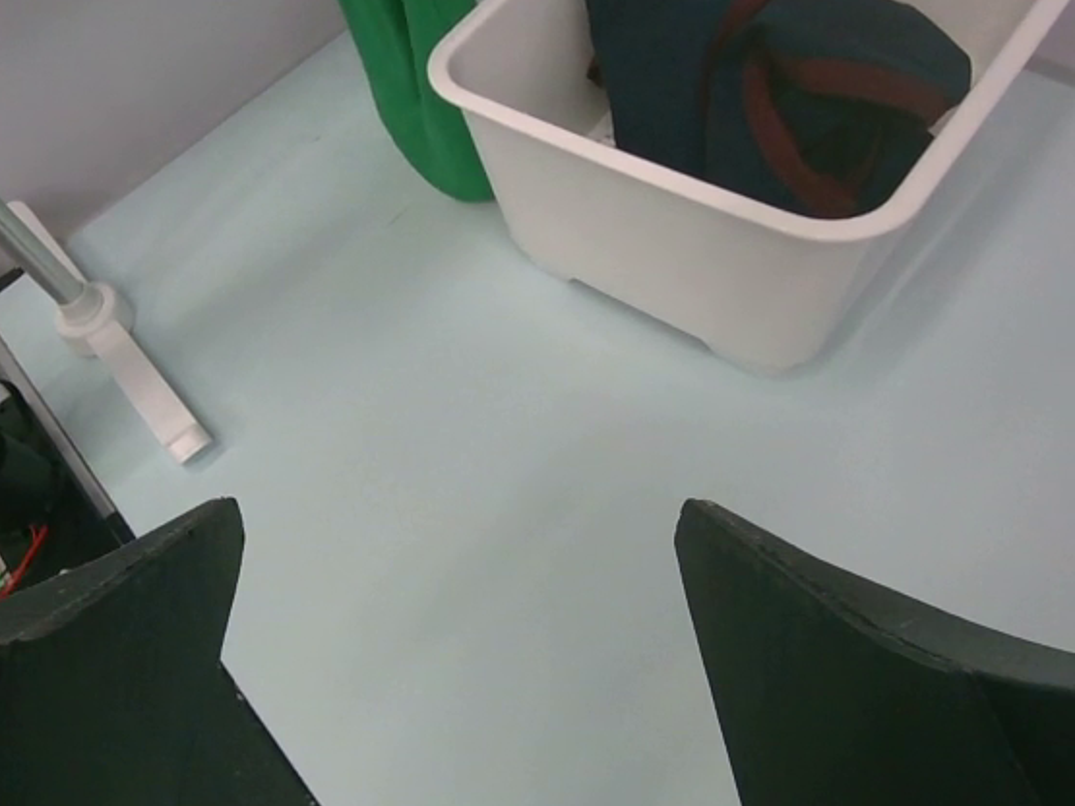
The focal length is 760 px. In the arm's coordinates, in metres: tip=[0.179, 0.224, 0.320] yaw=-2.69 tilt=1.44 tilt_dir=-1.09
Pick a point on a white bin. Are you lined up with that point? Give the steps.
White bin: at (758, 279)
Where the gripper would land if lowered vertically: (593, 748)
Error right in the image ≈ 0.114 m
Error up in the image ≈ 0.203 m
Image right, in the arm's axes = (cos(yaw), sin(yaw)) = (cos(-2.69), sin(-2.69)) = (-0.900, -0.436)
Image up, in the arm's axes = (-sin(yaw), cos(yaw)) = (0.436, -0.900)
Move = error right * image right + error up * image up = 0.114 * (-0.900, -0.436) + 0.203 * (0.436, -0.900) = (-0.014, -0.232) m
Goal = tip + move = (0.179, 0.224) + (-0.014, -0.232) = (0.165, -0.008) m
Distance to move = sqrt((-0.014)^2 + (-0.232)^2) = 0.232 m
Lined up (within 0.02 m)? 0.232 >= 0.02, so no
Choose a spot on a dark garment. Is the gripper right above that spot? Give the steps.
Dark garment: at (789, 86)
Where the gripper would land if lowered vertically: (593, 748)
Error right in the image ≈ 0.160 m
Error up in the image ≈ 0.343 m
Image right, in the arm's axes = (cos(yaw), sin(yaw)) = (cos(-2.69), sin(-2.69)) = (-0.900, -0.436)
Image up, in the arm's axes = (-sin(yaw), cos(yaw)) = (0.436, -0.900)
Move = error right * image right + error up * image up = 0.160 * (-0.900, -0.436) + 0.343 * (0.436, -0.900) = (0.006, -0.378) m
Goal = tip + move = (0.179, 0.224) + (0.006, -0.378) = (0.185, -0.154) m
Distance to move = sqrt(0.006^2 + (-0.378)^2) = 0.378 m
Lined up (within 0.02 m)? 0.378 >= 0.02, so no
